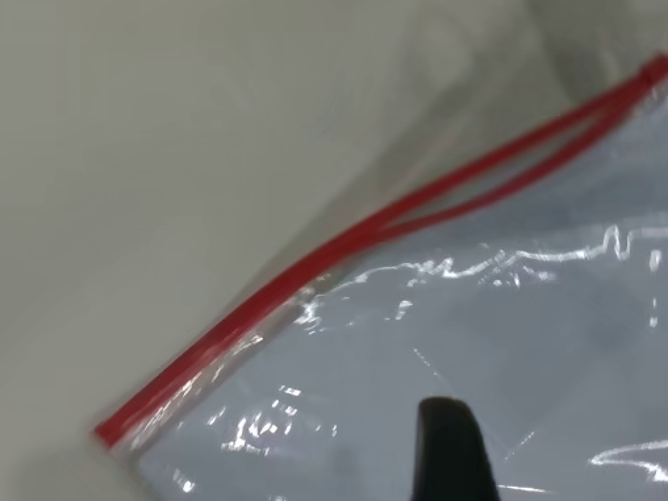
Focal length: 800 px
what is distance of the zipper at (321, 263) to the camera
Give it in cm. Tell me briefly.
Maybe 35.1 centimeters.
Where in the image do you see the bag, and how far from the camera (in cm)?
(543, 342), 35.5 centimeters
